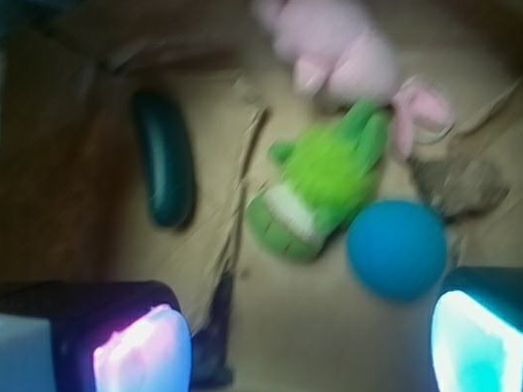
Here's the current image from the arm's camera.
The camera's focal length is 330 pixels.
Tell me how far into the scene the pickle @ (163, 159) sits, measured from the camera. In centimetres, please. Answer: approximately 15.9 cm
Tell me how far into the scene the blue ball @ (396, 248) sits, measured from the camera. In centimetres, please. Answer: approximately 12.3 cm
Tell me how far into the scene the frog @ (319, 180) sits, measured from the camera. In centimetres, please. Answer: approximately 13.5 cm
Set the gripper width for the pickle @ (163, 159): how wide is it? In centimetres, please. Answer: approximately 2.5 cm
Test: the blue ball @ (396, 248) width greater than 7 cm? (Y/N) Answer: N
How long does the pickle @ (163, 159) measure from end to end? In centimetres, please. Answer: approximately 7.3 cm
